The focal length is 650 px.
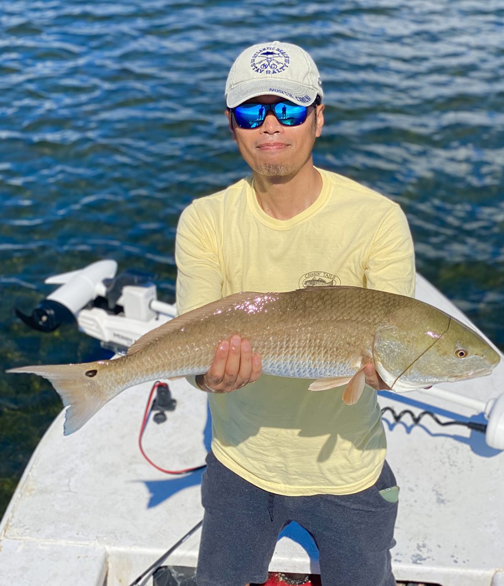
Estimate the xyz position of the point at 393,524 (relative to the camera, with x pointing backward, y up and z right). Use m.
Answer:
(-3.35, -1.19, 0.73)

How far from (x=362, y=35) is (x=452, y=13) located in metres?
3.19

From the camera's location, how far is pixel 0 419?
246 inches

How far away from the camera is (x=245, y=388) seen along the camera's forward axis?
10.8ft

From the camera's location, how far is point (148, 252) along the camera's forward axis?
8.71m

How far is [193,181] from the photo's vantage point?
10.1 metres

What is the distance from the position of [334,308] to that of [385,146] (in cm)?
874

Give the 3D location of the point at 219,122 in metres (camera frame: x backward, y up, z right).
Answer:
(-11.48, 3.02, -0.58)

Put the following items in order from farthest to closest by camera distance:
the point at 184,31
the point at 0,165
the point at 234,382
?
the point at 184,31 > the point at 0,165 > the point at 234,382

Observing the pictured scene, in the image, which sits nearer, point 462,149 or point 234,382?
point 234,382

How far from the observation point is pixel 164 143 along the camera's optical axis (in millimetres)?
10977

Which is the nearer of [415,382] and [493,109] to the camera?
[415,382]

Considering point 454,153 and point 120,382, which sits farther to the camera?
point 454,153

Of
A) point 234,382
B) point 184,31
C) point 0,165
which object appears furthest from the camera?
point 184,31

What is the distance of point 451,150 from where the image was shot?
35.4 ft

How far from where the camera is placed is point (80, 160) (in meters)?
10.4

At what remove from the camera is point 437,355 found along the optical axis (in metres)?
2.85

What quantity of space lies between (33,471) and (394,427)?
8.15 feet

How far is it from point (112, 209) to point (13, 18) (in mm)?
8159

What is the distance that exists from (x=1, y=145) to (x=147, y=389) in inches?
287

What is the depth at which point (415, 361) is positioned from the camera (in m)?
2.84

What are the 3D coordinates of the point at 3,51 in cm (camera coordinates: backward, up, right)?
(-1355, 504, -518)

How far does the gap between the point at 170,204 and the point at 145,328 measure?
4.34m
